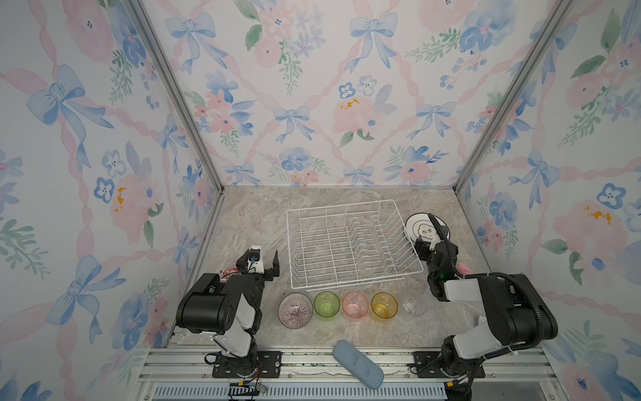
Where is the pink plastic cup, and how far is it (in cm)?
(355, 305), 86.3 cm
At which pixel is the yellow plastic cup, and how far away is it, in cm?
(384, 305), 85.8 cm
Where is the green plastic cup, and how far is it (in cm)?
(327, 303), 86.3 cm
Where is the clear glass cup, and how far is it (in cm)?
(411, 306), 86.6 cm
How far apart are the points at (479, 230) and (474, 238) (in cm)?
4.8
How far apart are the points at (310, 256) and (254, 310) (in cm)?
34.4
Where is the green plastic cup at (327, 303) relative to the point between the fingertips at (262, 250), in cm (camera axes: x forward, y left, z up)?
-2.5, -22.9, -18.0
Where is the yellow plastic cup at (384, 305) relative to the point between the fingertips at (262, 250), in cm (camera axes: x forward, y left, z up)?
-3.0, -42.7, -18.4
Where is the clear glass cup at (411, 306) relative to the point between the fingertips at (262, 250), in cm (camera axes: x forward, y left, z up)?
-2.2, -52.3, -18.9
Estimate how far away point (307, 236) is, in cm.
105.0
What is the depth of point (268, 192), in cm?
121.2
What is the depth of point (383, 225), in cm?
109.9
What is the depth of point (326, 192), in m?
1.21
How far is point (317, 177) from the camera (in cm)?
122.4
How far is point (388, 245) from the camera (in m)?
1.00
